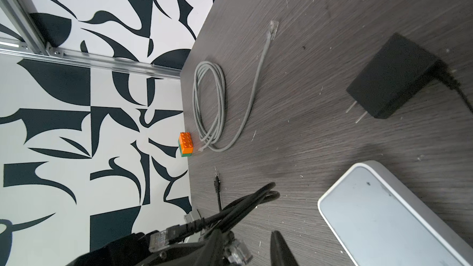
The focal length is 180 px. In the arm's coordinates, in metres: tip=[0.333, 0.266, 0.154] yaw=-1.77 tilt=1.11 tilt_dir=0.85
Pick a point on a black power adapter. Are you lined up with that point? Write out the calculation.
Black power adapter: at (391, 76)
Spot straight below the gripper: (361, 199)
Gap right in the picture ≈ 0.021 m
Gap up in the picture ≈ 0.091 m
Picture right, in the arm's axes = (cos(yaw), sin(yaw)) = (cos(-1.77), sin(-1.77)) = (-0.198, -0.980)
Picture up, in the arm's axes = (-sin(yaw), cos(yaw)) = (0.980, -0.198)
Move = gap right * picture right + gap up * picture up = 0.021 * (-0.198, -0.980) + 0.091 * (0.980, -0.198) = (0.085, -0.039) m
Goal = tip + move = (0.333, 0.266) + (0.085, -0.039) = (0.418, 0.227) m
Length of the move = sqrt(0.085^2 + (-0.039)^2) = 0.094 m
Lined up (within 0.02 m)? 0.094 >= 0.02, so no
